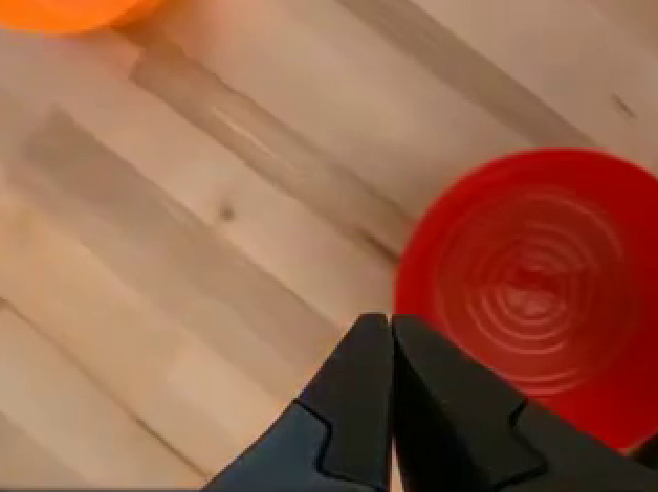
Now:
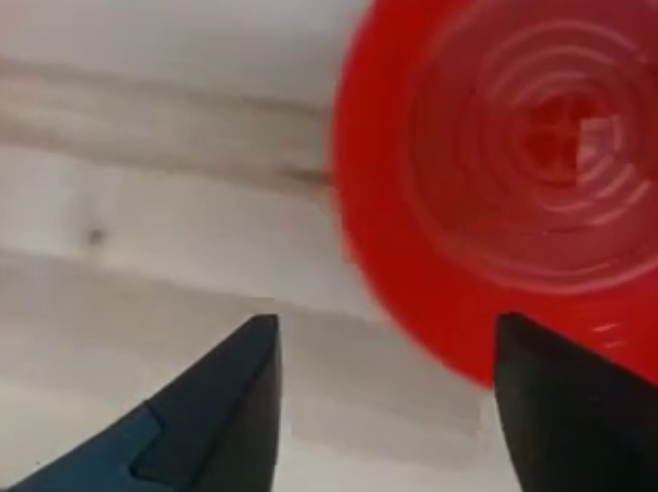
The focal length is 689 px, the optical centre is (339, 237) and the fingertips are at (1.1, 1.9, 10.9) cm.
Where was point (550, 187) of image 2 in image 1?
[511, 318]
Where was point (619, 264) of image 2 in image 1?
[533, 382]
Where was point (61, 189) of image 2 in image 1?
[221, 175]
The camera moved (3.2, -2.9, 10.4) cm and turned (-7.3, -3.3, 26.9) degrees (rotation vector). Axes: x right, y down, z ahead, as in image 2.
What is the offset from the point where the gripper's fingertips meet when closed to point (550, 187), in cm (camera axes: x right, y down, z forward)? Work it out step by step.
Same point in image 1: (511, 318)
Lens distortion: small
With the camera's turn undone = (511, 318) rotated by (7.3, 3.3, -26.9) degrees = (551, 136)
Parallax in y = 136 - 187 = -51 px
Pixels from centre = 136 - 237 = -101 px
Depth = (focal length * move down - pixels from centre * move ahead) / parallax = (689 * (-2.9) - (-101) * 10.4) / (-51) = (-1998.1 - (-1050.4)) / (-51) = -947.7 / (-51) = 18.6 cm
Right of the camera = (x - centre x) * depth / focal length = (550 - 339) * 18.6 / 689 = 5.7 cm
Down from the camera = (y - centre y) * depth / focal length = (187 - 237) * 18.6 / 689 = -1.3 cm
Offset = (right, down, depth) - fingertips = (5.7, -1.3, 18.6) - (1.1, 1.9, 10.9) = (4.6, -3.2, 7.7) cm
Is that point where the fingertips would close? no
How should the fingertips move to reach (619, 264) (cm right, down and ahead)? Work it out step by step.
Same point in image 1: (533, 382)
Lens distortion: small
With the camera's turn undone = (533, 382) rotated by (7.3, 3.3, -26.9) degrees = (598, 184)
Parallax in y = 184 - 264 = -80 px
Pixels from centre = 184 - 237 = -53 px
Depth = (focal length * move down - pixels from centre * move ahead) / parallax = (689 * (-2.9) - (-53) * 10.4) / (-80) = (-1998.1 - (-551.2)) / (-80) = -1446.9 / (-80) = 18.1 cm
Right of the camera = (x - centre x) * depth / focal length = (619 - 339) * 18.1 / 689 = 7.4 cm
Down from the camera = (y - centre y) * depth / focal length = (264 - 237) * 18.1 / 689 = 0.7 cm
Offset = (right, down, depth) - fingertips = (7.4, 0.7, 18.1) - (1.1, 1.9, 10.9) = (6.3, -1.2, 7.2) cm
Is that point where the fingertips would close? no
